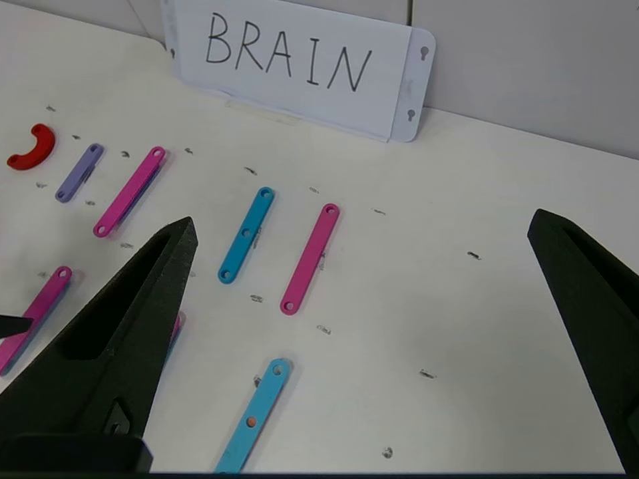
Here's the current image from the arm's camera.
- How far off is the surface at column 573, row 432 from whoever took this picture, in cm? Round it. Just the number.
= 35
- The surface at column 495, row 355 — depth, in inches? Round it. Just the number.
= 15
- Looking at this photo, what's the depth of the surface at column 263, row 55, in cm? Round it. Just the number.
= 51
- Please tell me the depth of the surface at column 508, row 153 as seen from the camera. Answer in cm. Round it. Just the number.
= 47
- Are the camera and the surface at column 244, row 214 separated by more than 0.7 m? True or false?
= false
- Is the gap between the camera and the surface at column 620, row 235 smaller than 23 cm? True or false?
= false
